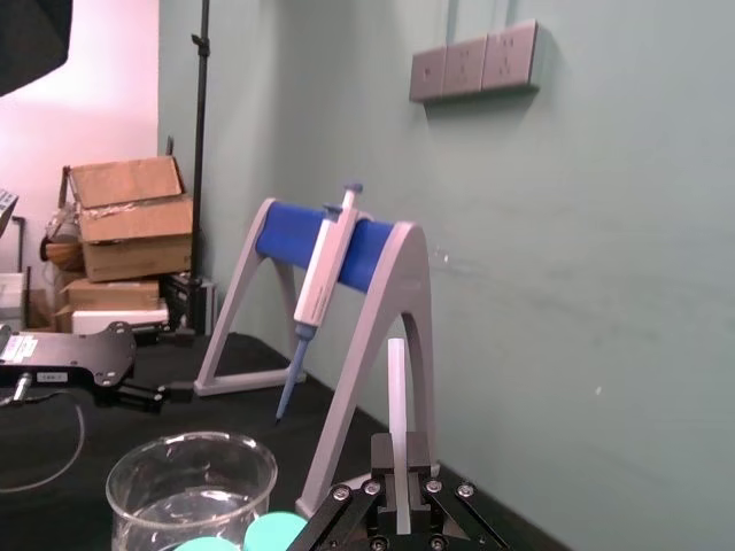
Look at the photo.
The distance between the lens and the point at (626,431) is 60.6 centimetres.
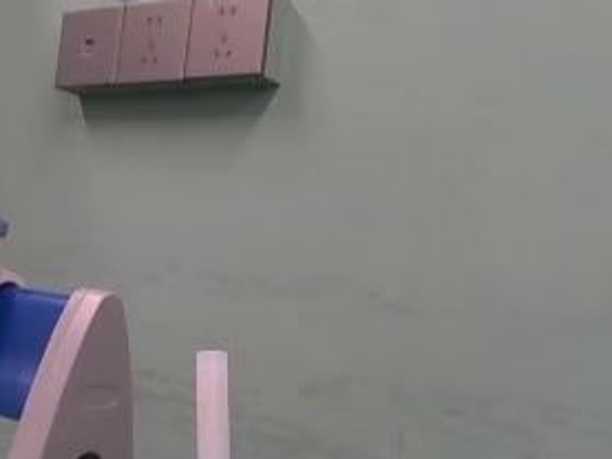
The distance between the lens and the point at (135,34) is 86.9 centimetres.
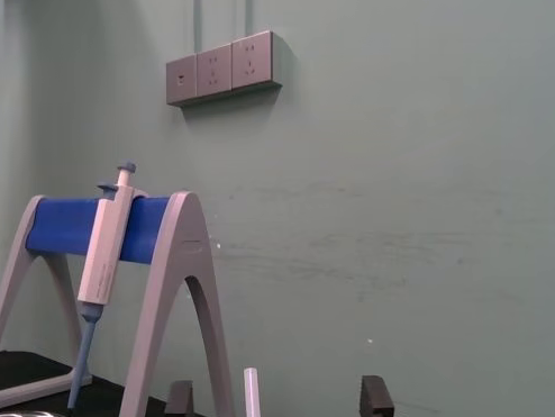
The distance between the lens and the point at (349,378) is 70.5 centimetres.
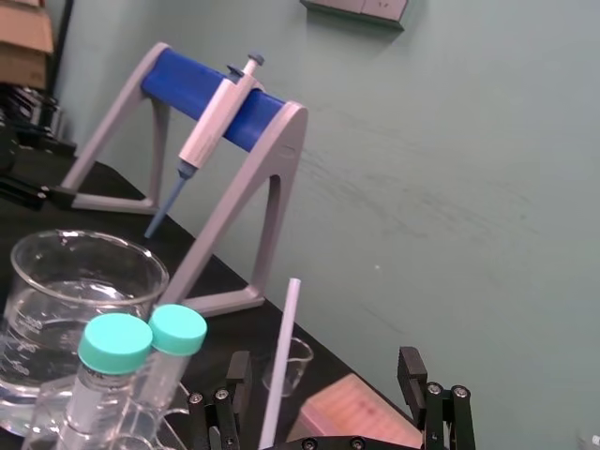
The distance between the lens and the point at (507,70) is 59.9 centimetres.
